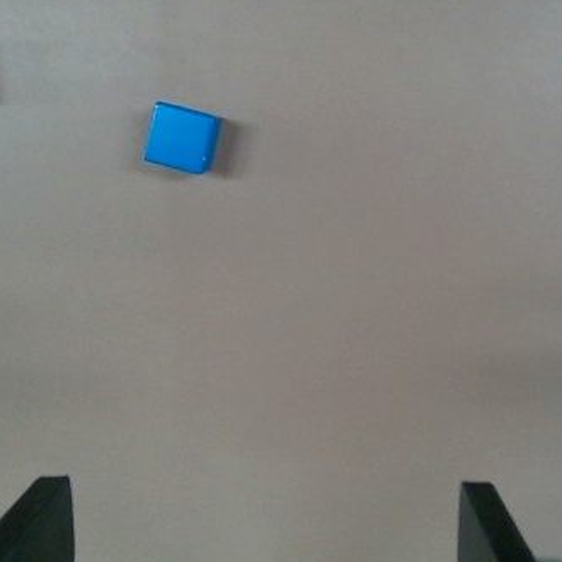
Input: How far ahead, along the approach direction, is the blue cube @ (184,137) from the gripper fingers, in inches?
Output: 15.3in
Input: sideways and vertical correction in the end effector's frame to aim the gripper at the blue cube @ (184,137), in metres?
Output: 0.092m left, 0.114m up
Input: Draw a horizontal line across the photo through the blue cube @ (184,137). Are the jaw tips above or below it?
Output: below
